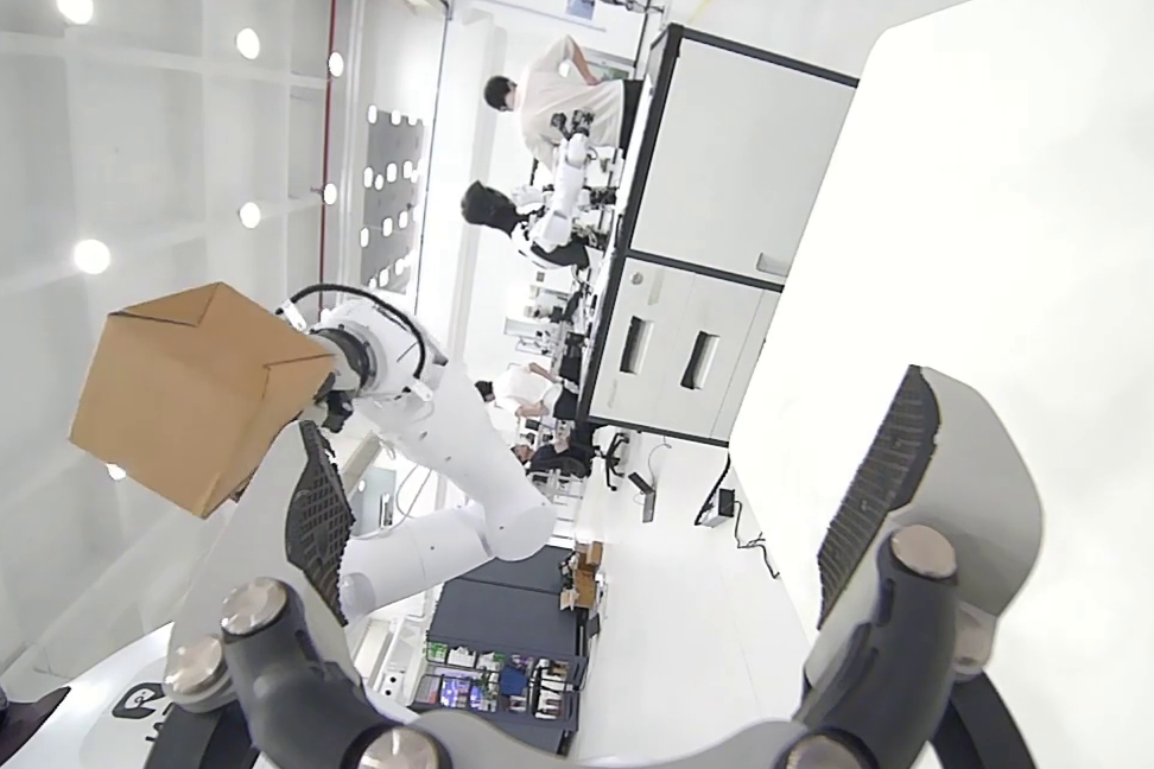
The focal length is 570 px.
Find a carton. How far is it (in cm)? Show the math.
Position in the image: (191, 395)
Edges: (136, 481), (248, 297)
Size in pixels = √((248 - 136)² + (481 - 297)²) = 215 px
Physical size ≈ 11.0 cm
Depth = focal length · physical size / size in pixels = 570 · 11.0 / 215 = 29.2 cm
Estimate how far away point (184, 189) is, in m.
4.158
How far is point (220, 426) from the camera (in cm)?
26.6
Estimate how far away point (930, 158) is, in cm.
51.9
